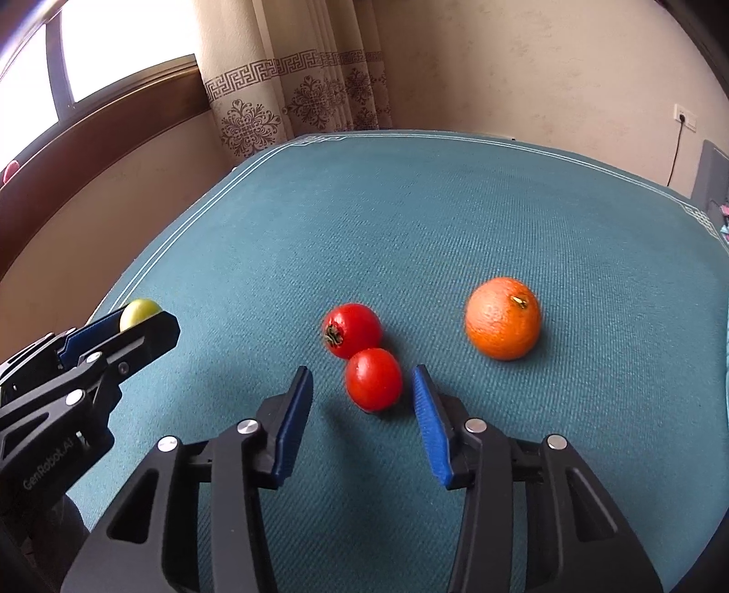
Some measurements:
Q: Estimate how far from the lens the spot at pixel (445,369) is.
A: 0.130 m
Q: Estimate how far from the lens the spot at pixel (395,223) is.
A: 0.208 m
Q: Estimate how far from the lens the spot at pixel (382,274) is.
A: 0.176 m
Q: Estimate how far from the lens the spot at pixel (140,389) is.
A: 0.146 m
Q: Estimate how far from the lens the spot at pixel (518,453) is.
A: 0.066 m
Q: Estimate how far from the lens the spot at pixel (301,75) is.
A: 0.499 m
